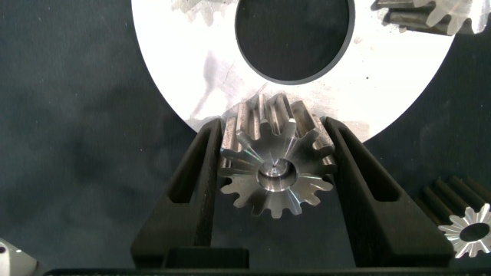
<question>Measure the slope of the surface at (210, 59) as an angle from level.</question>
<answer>Approximately 3 degrees.</answer>
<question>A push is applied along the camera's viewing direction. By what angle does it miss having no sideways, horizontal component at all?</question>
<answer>Approximately 28 degrees.</answer>
